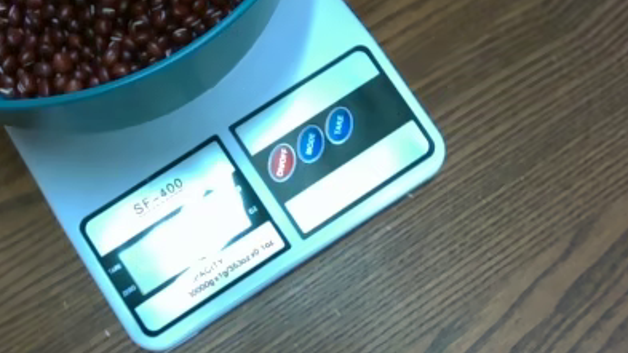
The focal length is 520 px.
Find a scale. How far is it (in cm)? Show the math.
Pixel: (202, 198)
Edge pixels: (75, 248), (384, 54)
Size in the image = sqrt((384 - 75)**2 + (248 - 54)**2) = 365 px
Real size ~ 15.3 cm
Distance from the camera = focal length * real size / size in the image = 520 * 15.3 / 365 = 21.8 cm
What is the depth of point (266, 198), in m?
0.212
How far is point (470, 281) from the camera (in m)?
0.217
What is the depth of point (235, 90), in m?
0.218
